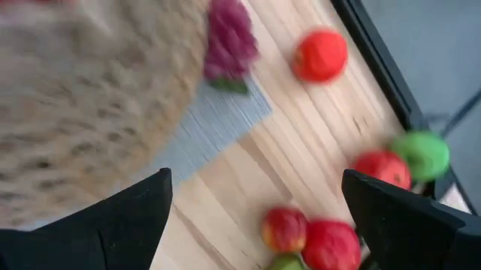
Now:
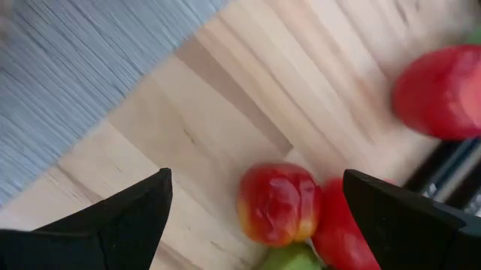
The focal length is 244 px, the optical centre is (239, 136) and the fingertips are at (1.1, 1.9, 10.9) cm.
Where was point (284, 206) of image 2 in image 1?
[290, 228]
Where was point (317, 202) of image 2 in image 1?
[306, 231]
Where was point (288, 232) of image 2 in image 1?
[291, 244]
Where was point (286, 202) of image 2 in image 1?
[291, 227]
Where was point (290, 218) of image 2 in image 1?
[293, 236]
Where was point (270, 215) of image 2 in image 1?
[283, 233]
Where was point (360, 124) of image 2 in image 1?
[332, 188]
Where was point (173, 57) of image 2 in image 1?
[236, 143]
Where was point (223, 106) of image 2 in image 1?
[258, 171]
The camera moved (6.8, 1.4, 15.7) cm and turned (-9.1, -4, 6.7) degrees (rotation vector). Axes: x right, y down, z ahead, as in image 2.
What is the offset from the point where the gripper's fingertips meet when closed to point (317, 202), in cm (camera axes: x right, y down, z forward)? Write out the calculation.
Match in image 1: (306, 231)
Lens distortion: small
With the camera's turn undone = (306, 231) rotated by (9.1, 4, -6.7) degrees = (329, 181)
Parallax in y = 181 - 202 = -21 px
Pixels from centre = 181 - 136 = 45 px
Depth = (focal length * move down - pixels from centre * move ahead) / parallax = (244 * 1.4 - 45 * 15.7) / (-21) = (341.6 - 706.5) / (-21) = -364.9 / (-21) = 17.4 cm
Right of the camera = (x - centre x) * depth / focal length = (317 - 239) * 17.4 / 244 = 5.6 cm
Down from the camera = (y - centre y) * depth / focal length = (202 - 136) * 17.4 / 244 = 4.7 cm
Offset = (right, down, depth) - fingertips = (5.6, 4.7, 17.4) - (1.1, 1.9, 10.9) = (4.5, 2.8, 6.5) cm
Between the fingers? no
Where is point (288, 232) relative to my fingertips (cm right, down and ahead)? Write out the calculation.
Match in image 1: (291, 244)
Lens distortion: small
With the camera's turn undone = (291, 244) rotated by (9.1, 4, -6.7) degrees = (316, 195)
Parallax in y = 195 - 232 = -37 px
Pixels from centre = 195 - 136 = 59 px
Depth = (focal length * move down - pixels from centre * move ahead) / parallax = (244 * 1.4 - 59 * 15.7) / (-37) = (341.6 - 926.3) / (-37) = -584.7 / (-37) = 15.8 cm
Right of the camera = (x - centre x) * depth / focal length = (288 - 239) * 15.8 / 244 = 3.2 cm
Down from the camera = (y - centre y) * depth / focal length = (232 - 136) * 15.8 / 244 = 6.2 cm
Offset = (right, down, depth) - fingertips = (3.2, 6.2, 15.8) - (1.1, 1.9, 10.9) = (2.1, 4.3, 4.9) cm
Between the fingers? no
